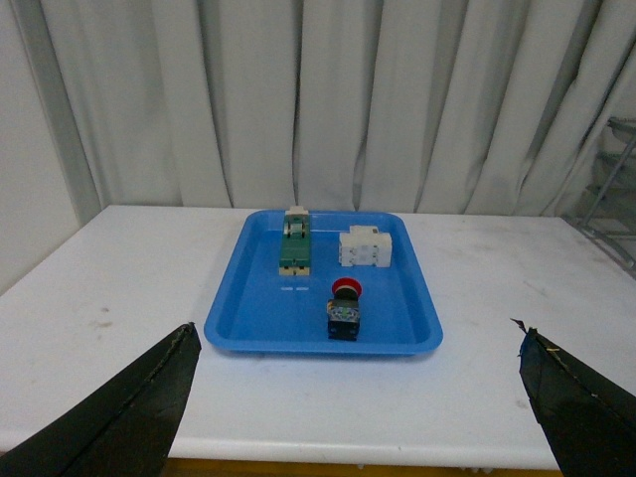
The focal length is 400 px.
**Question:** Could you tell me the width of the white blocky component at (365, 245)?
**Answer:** Best guess: 75 millimeters.

